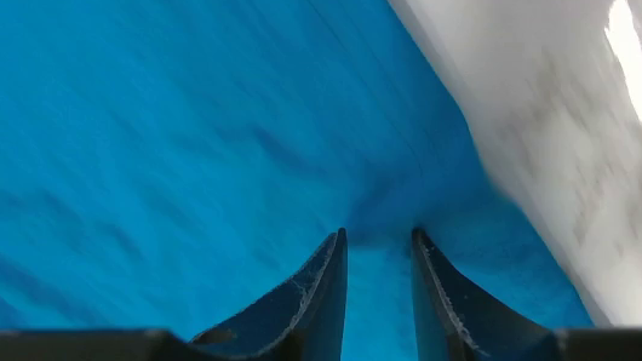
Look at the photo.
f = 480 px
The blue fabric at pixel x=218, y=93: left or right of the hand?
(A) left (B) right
(A) left
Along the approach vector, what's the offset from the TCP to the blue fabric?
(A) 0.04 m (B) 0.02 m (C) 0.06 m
(A) 0.04 m
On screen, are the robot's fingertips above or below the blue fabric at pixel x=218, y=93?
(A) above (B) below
(B) below
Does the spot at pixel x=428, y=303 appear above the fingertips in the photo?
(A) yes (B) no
(B) no
